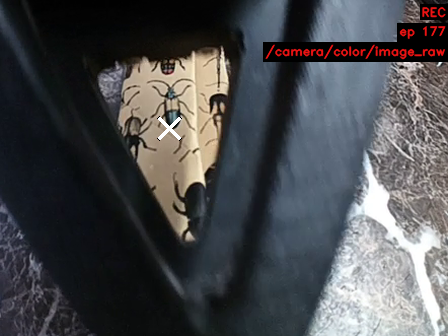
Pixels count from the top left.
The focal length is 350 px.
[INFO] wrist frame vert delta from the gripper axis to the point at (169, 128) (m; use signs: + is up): 0.035
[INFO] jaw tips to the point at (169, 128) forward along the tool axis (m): 0.066
